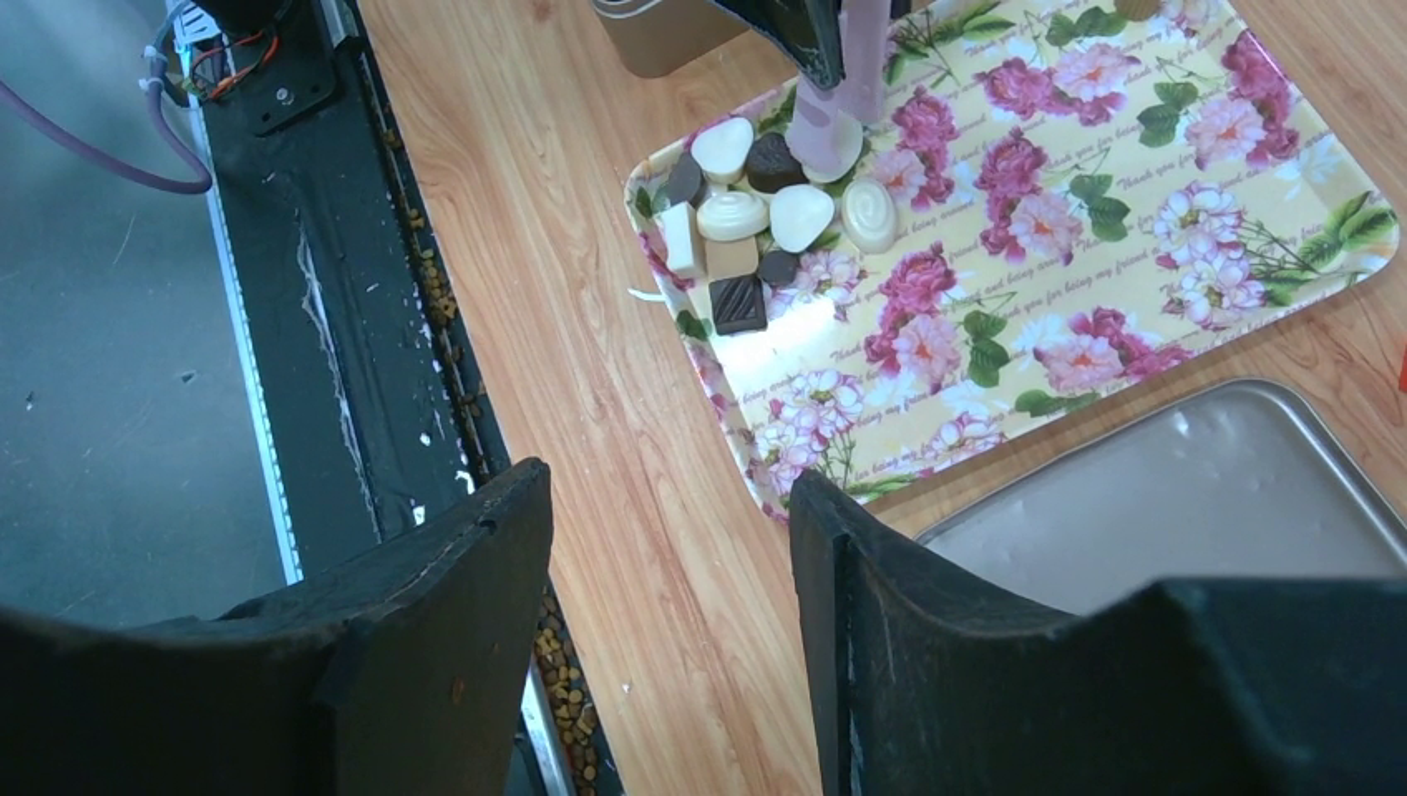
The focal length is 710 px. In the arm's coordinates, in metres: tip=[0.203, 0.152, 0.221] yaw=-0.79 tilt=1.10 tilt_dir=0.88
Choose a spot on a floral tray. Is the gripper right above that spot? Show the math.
Floral tray: pixel (1140, 206)
Going straight down, the gripper lands at: (773, 518)
Gap right in the picture ≈ 0.178 m
Gap up in the picture ≈ 0.139 m
Picture right, in the arm's axes = (cos(yaw), sin(yaw)) = (cos(-0.79), sin(-0.79)) = (0.704, -0.710)
Picture up, in the arm's axes = (-sin(yaw), cos(yaw)) = (0.710, 0.704)
Move = gap right × picture right + gap up × picture up = 0.178 × (0.704, -0.710) + 0.139 × (0.710, 0.704) = (0.224, -0.029) m
Target = tip + move = (0.203, 0.152) + (0.224, -0.029) = (0.427, 0.123) m
Distance to move = √(0.224² + (-0.029)²) = 0.226 m
Lined up (within 0.02 m)? 0.226 ≥ 0.02, so no
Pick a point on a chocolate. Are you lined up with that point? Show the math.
Chocolate: pixel (774, 173)
Going straight down, the gripper lands at: (773, 518)
Gap right in the picture ≈ 0.008 m
Gap up in the picture ≈ 0.173 m
Picture right, in the arm's axes = (cos(yaw), sin(yaw)) = (cos(-0.79), sin(-0.79)) = (0.704, -0.710)
Picture up, in the arm's axes = (-sin(yaw), cos(yaw)) = (0.710, 0.704)
Move = gap right × picture right + gap up × picture up = 0.008 × (0.704, -0.710) + 0.173 × (0.710, 0.704) = (0.128, 0.116) m
Target = tip + move = (0.203, 0.152) + (0.128, 0.116) = (0.331, 0.268) m
Distance to move = √(0.128² + 0.116²) = 0.173 m
Lined up (within 0.02 m)? 0.173 ≥ 0.02, so no
